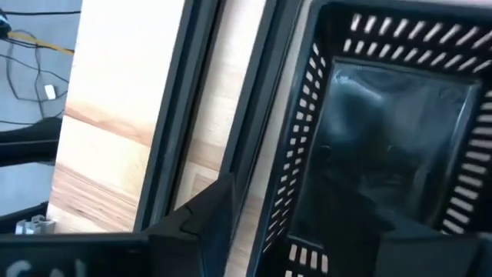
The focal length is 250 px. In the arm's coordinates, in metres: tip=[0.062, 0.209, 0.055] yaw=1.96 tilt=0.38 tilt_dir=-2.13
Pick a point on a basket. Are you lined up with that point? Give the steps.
Basket: pixel (380, 175)
Spot straight below the gripper: (274, 179)
Offset right in the picture ≈ 0.062 m
Offset up in the picture ≈ -0.007 m
Picture right, in the arm's axes = (cos(yaw), sin(yaw)) = (cos(1.96), sin(1.96)) = (-0.379, 0.925)
Picture up, in the arm's axes = (-sin(yaw), cos(yaw)) = (-0.925, -0.379)
Move = offset right × picture right + offset up × picture up = 0.062 × (-0.379, 0.925) + (-0.007) × (-0.925, -0.379) = (-0.017, 0.060) m
New position = tip + move = (0.062, 0.209) + (-0.017, 0.060) = (0.045, 0.269) m
Distance to move = √((-0.017)² + 0.060²) = 0.062 m
Lined up (within 0.02 m)? 0.062 ≥ 0.02, so no
